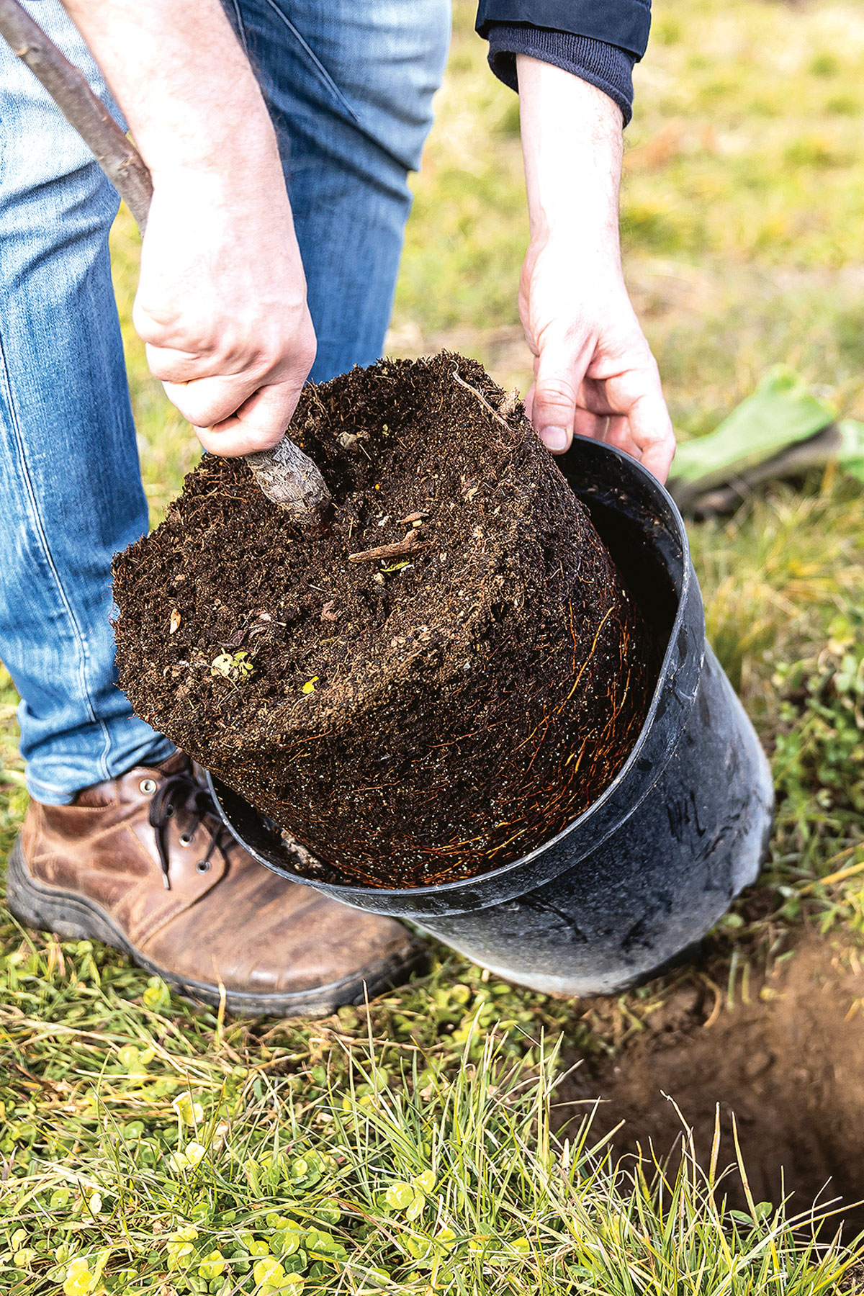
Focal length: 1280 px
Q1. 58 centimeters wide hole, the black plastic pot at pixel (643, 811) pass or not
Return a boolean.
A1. True

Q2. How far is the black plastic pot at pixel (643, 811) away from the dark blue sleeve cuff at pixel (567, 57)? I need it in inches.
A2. 16.7 inches.

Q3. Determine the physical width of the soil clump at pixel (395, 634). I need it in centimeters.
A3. 26.1 centimeters.

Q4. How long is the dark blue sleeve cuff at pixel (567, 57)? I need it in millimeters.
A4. 85 millimeters.

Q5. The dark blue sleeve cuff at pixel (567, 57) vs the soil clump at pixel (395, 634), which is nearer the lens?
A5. The soil clump.

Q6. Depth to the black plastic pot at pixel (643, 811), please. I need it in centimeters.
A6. 68.3 centimeters.

